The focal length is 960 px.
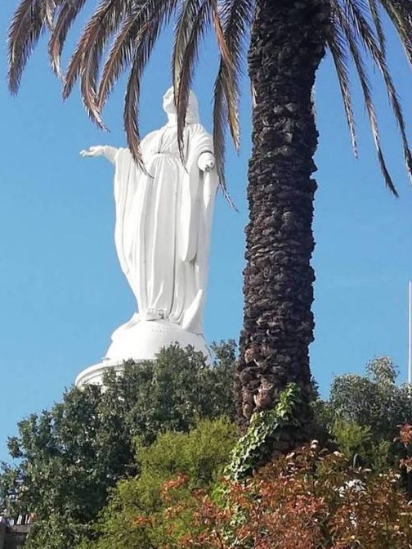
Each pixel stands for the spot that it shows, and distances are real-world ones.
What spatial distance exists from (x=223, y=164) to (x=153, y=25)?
277cm

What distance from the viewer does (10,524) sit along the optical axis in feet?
80.3

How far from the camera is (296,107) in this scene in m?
10.6

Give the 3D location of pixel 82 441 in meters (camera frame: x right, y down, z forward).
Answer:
(-2.99, 4.06, 23.12)

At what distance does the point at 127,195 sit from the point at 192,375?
382 inches

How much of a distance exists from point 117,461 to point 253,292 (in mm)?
13318

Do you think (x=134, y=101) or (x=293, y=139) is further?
(x=134, y=101)

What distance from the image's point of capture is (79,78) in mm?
13677

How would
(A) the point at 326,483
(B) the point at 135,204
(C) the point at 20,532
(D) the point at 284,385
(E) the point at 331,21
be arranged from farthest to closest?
(B) the point at 135,204 → (C) the point at 20,532 → (E) the point at 331,21 → (D) the point at 284,385 → (A) the point at 326,483

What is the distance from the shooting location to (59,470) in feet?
73.2

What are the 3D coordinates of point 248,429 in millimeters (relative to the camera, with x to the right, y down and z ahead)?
(430, 1577, 9767)

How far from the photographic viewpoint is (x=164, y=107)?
104 feet

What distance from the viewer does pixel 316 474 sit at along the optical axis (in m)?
8.19

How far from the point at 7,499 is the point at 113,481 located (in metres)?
3.40

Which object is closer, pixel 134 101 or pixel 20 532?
pixel 134 101

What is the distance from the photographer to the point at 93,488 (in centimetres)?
2199

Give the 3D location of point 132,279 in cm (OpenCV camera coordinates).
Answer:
(-234, 16, 3071)

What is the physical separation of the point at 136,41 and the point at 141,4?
21.6 inches

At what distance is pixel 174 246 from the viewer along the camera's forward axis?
100 feet

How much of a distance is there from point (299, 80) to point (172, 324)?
18.6 m

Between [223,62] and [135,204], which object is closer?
[223,62]

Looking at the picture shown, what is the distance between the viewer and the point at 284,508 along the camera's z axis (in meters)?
7.71

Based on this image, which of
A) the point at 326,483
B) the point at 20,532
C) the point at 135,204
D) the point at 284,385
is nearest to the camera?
the point at 326,483
